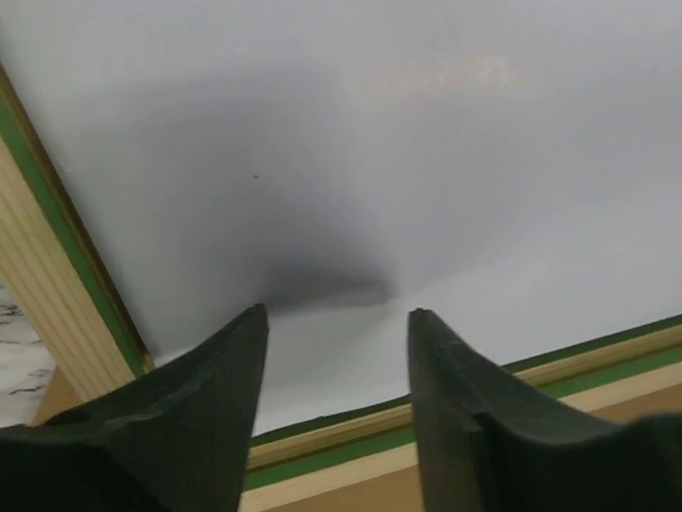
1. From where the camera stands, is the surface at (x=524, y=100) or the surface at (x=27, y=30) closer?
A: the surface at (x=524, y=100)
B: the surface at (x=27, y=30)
B
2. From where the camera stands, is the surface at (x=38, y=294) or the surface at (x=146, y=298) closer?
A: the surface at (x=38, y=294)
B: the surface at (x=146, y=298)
A
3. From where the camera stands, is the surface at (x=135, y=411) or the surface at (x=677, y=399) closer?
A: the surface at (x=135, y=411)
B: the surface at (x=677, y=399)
A
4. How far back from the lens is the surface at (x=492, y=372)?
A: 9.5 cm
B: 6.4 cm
A
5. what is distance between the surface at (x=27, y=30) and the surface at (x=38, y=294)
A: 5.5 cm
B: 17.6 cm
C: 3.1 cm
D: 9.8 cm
A
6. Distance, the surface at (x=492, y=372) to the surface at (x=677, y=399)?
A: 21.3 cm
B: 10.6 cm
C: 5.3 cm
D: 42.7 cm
A
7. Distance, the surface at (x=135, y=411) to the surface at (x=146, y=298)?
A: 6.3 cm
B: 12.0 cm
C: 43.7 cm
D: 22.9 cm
A
